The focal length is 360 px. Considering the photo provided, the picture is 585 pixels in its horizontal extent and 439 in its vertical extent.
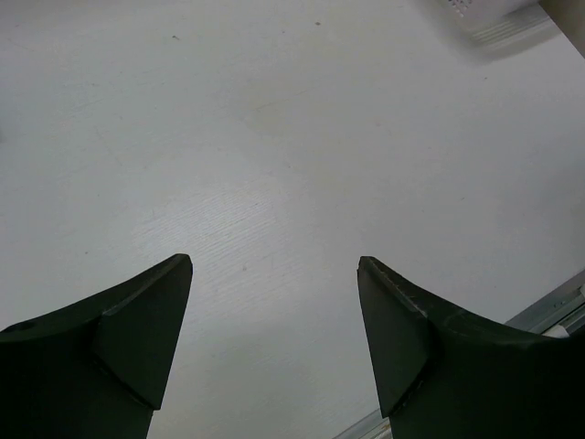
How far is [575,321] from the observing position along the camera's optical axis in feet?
1.449

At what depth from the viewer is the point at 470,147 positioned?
0.494 metres

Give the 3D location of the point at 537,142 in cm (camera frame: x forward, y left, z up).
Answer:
(51.2, -36.4, 11.7)

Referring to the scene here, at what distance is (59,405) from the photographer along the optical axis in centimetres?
6.7

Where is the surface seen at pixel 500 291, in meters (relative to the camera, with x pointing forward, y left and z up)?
(0.440, -0.266, -0.084)

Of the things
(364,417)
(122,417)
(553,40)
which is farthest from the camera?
(553,40)

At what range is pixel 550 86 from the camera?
1.792 feet

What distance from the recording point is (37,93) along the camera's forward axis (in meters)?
0.433

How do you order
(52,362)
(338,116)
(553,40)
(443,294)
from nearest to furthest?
(52,362)
(443,294)
(338,116)
(553,40)

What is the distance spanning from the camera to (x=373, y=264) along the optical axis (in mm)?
128

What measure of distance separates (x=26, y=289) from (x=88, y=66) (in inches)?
11.10

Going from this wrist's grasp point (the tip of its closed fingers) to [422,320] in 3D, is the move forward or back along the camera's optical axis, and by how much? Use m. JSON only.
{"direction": "back", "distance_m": 0.070}

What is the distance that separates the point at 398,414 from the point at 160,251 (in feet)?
1.141

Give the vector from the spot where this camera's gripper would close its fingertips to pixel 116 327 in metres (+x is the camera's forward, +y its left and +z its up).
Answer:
(-0.062, 0.036, -0.009)

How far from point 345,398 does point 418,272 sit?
6.60 inches

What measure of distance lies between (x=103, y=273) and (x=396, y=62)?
478 millimetres

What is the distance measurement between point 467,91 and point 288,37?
0.894 feet

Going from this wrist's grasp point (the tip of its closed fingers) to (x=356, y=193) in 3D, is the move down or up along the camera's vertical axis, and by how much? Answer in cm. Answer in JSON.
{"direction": "up", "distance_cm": 5.4}

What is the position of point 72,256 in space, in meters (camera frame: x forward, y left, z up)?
(0.385, 0.230, -0.036)

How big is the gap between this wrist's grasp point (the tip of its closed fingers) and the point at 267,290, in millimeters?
260

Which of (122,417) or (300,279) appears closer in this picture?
(122,417)

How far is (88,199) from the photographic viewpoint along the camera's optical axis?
0.404 metres

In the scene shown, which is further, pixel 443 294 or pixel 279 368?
pixel 443 294

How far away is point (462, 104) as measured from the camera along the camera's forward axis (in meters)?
0.514

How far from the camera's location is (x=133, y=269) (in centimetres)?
39.0

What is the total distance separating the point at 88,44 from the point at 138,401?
50.7 cm

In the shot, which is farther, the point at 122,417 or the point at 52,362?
the point at 122,417
